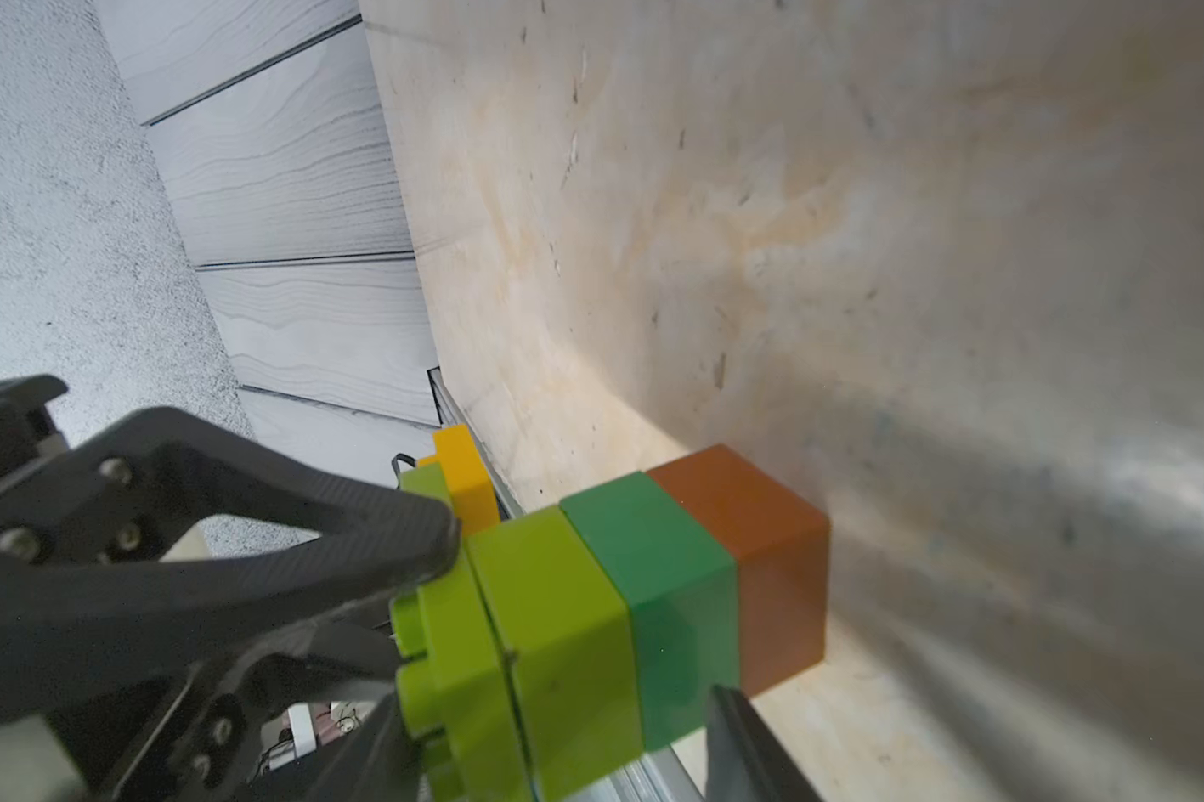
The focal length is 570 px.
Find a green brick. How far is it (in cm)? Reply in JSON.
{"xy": [557, 610], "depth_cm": 8.5}
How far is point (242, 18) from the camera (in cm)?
54.1
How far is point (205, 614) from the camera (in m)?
0.083
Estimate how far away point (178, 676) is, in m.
0.127
